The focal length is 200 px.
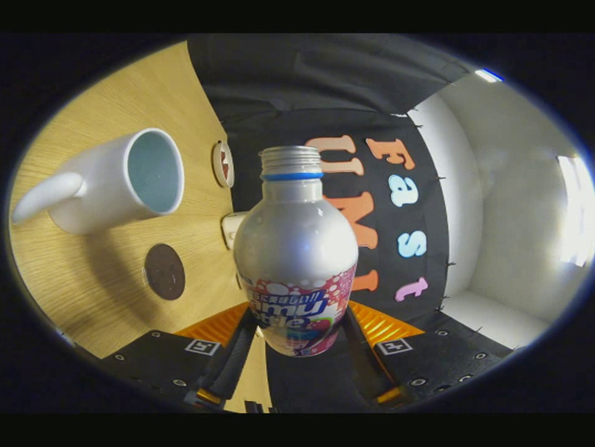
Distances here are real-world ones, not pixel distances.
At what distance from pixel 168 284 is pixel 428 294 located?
3.940 ft

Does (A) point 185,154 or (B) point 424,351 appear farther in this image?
(A) point 185,154

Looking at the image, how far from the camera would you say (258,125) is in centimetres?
77.1

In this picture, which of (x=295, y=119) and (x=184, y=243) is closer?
(x=184, y=243)

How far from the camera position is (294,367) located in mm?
821

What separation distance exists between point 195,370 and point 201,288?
344mm

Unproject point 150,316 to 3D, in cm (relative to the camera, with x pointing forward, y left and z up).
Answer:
(16.7, 17.2, -12.3)

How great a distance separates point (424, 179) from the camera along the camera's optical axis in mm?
864

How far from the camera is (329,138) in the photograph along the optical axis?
0.81 m

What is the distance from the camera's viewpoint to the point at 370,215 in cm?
84.3

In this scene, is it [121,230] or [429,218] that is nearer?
[121,230]

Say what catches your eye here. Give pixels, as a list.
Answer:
- round disc (223,164)
- light wooden table (96,292)

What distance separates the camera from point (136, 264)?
17.1 centimetres

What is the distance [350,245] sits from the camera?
97 mm

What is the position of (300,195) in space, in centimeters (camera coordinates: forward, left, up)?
(9.2, -0.2, 1.4)

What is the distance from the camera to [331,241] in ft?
0.29

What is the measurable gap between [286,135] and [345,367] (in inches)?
54.97

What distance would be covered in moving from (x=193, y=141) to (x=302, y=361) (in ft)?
3.87
